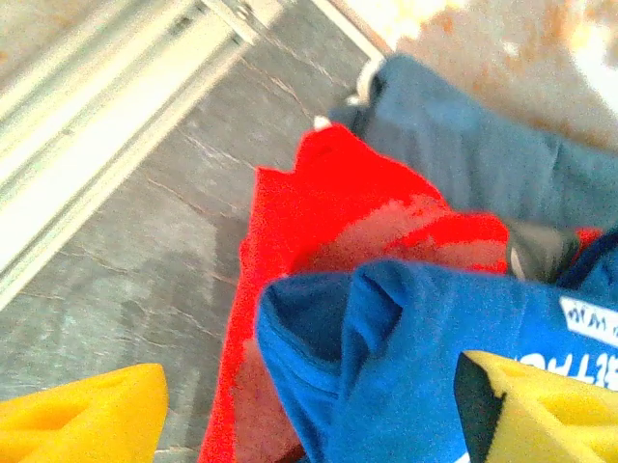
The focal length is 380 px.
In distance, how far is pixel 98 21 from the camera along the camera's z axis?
0.751ft

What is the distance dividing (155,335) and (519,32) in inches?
10.41

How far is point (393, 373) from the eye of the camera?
105 millimetres

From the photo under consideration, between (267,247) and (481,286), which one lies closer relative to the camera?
(481,286)

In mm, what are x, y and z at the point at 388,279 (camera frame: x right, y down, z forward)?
(26, 14, 117)

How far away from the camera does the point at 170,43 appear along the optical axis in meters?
0.227

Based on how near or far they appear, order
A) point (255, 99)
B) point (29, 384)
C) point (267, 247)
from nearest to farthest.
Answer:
point (267, 247) → point (29, 384) → point (255, 99)

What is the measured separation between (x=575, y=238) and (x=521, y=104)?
3.92 inches

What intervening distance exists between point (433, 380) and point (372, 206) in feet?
0.239

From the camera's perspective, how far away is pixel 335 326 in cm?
13.1

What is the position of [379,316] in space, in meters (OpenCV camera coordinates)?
(0.023, 0.026, 0.116)

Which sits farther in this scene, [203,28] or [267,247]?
[203,28]

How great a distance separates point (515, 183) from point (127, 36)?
0.764ft

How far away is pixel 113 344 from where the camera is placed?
0.193 meters

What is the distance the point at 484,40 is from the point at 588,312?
173mm

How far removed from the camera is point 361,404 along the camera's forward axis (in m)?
0.106

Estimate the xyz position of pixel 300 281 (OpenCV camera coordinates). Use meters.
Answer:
(-0.001, 0.018, 0.142)

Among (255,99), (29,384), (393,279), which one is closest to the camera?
(393,279)

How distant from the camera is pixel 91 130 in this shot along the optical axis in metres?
0.207

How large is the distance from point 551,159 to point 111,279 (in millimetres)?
245

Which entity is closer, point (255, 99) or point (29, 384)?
point (29, 384)

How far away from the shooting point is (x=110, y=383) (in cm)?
7.9

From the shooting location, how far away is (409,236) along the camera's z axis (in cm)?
16.1
